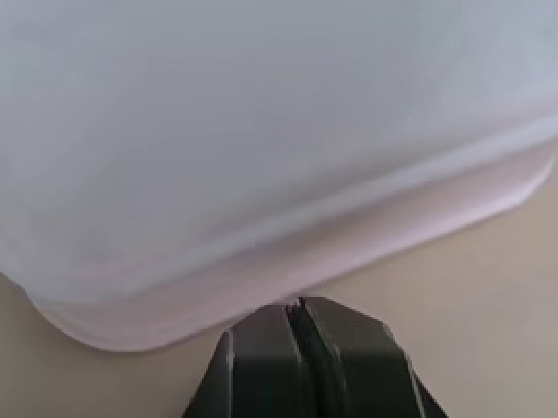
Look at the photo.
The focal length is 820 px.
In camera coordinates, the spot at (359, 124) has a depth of 95 millimeters.
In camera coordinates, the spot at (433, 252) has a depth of 111 millimeters.
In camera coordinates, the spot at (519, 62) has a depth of 101 millimeters.
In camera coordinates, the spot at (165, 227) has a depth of 92 millimeters.
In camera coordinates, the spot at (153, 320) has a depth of 95 millimeters.
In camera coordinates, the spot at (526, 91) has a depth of 99 millimeters.
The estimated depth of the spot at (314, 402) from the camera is 69 millimeters.
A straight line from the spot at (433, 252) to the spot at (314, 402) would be 47 millimeters long.
